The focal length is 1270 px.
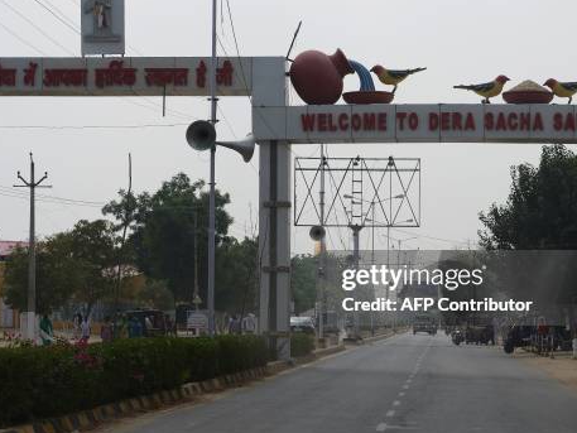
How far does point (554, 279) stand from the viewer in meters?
60.1

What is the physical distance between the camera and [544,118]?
137 feet

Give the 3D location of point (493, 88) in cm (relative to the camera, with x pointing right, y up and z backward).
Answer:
(677, 422, -4220)

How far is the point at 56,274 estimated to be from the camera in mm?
73665

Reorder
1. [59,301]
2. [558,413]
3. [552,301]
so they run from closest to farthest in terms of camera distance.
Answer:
[558,413]
[552,301]
[59,301]

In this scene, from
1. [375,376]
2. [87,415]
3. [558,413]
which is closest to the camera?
[87,415]

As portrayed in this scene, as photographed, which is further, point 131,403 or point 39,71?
point 39,71

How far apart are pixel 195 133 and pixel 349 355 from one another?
3104cm

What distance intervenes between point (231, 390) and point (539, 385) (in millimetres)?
9348

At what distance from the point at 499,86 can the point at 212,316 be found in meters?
13.6

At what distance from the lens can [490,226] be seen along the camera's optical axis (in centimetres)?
6666

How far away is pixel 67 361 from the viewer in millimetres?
19663

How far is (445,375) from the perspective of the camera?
38831mm

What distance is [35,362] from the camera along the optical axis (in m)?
18.5

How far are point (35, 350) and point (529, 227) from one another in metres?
45.8

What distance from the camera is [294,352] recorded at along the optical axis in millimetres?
52077

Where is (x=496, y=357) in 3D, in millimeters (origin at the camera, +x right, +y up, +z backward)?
(9904, -6724, -60732)

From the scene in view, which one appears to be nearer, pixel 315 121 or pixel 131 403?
pixel 131 403

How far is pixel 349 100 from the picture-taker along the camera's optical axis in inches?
1674

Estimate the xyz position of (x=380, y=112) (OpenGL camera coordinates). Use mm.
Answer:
(3024, 3399, -41743)

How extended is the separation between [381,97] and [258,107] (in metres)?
4.18

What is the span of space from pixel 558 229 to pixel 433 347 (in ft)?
57.2
